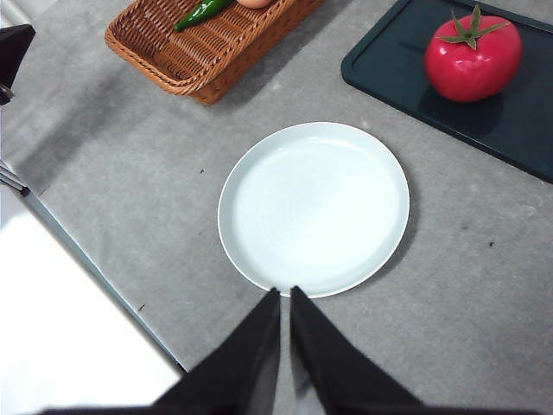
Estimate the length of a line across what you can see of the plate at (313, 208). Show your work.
Real size ≈ 18.6 cm
Edges: (221, 193), (406, 224)
Size in the image = √((406 - 221)² + (224 - 193)²) = 188 px
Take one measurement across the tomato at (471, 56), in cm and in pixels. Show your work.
Real size ≈ 8.2 cm
Edges: (430, 39), (514, 75)
Size in the image = √((514 - 430)² + (75 - 39)²) = 91 px
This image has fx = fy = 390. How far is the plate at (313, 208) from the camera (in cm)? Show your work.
Depth = focal length × real size / size in the image = 390 × 18.6 / 188 = 38.6 cm
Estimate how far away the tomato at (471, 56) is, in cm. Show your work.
Depth = focal length × real size / size in the image = 390 × 8.2 / 91 = 35.1 cm
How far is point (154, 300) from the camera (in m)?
0.391
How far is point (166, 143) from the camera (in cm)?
47.9
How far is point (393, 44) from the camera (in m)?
0.453
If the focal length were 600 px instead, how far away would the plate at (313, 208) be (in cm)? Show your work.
Depth = focal length × real size / size in the image = 600 × 18.6 / 188 = 59.4 cm
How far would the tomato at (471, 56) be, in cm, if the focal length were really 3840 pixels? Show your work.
Depth = focal length × real size / size in the image = 3840 × 8.2 / 91 = 346.0 cm
